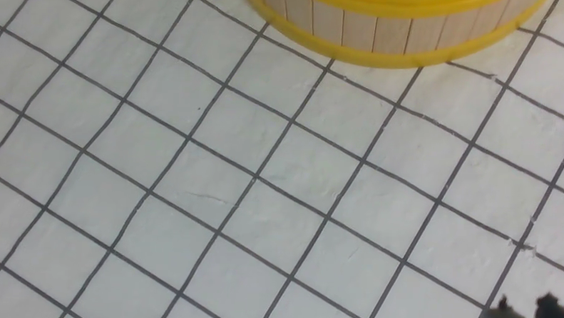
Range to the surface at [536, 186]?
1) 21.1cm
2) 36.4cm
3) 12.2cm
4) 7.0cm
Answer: 2) 36.4cm
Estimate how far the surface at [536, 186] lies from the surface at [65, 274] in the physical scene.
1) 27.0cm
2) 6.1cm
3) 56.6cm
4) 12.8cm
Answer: 1) 27.0cm
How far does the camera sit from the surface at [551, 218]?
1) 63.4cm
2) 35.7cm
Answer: 2) 35.7cm
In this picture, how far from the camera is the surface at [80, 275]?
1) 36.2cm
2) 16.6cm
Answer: 1) 36.2cm
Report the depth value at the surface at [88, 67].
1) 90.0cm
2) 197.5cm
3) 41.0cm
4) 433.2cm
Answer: 3) 41.0cm
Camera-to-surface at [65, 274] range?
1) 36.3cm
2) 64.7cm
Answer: 1) 36.3cm
